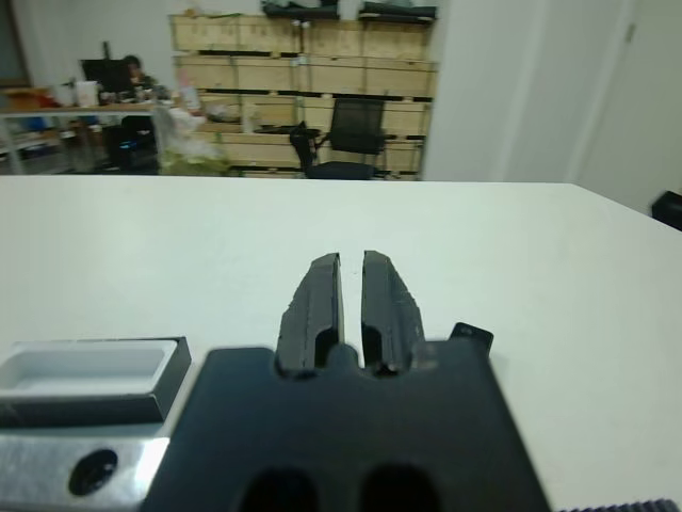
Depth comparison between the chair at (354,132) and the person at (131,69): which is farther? person
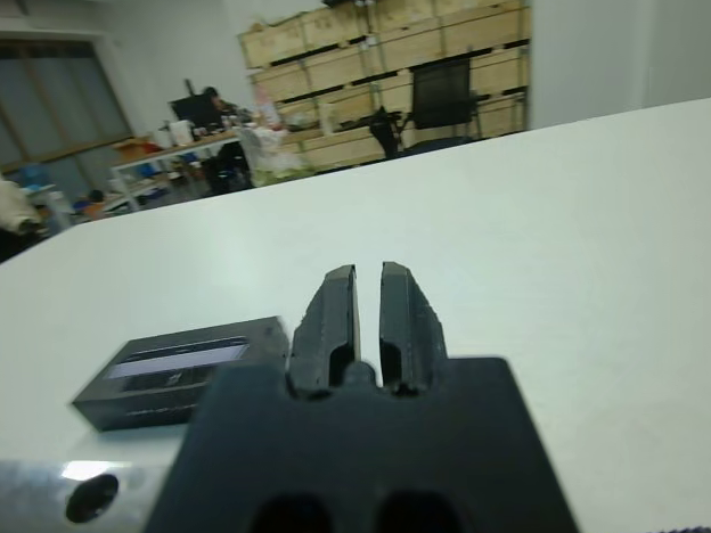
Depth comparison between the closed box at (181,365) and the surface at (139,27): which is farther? surface at (139,27)
